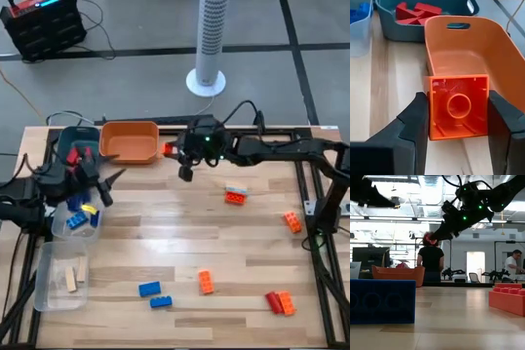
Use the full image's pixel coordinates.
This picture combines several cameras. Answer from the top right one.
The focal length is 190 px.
Question: Looking at the picture, what's the actual width of the orange block at 458,106? Round it.
Answer: 0.03 m

Question: depth from camera for the orange block at 458,106
Round it.
Answer: 0.10 m

